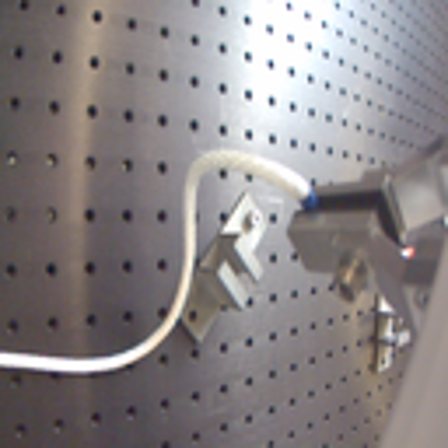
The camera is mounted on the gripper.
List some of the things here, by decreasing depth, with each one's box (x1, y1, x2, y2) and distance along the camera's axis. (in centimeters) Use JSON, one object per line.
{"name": "silver metal bracket", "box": [374, 298, 410, 374], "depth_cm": 40.0}
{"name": "silver metal bracket", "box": [182, 192, 266, 343], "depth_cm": 25.2}

